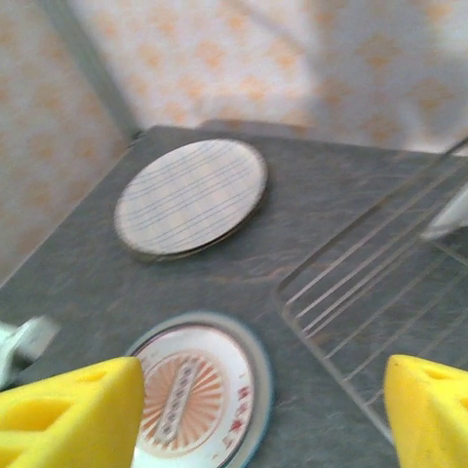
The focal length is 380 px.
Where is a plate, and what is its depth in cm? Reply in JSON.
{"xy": [193, 195], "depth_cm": 62.6}
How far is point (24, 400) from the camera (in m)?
0.070
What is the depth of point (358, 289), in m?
0.471
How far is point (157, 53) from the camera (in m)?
0.693
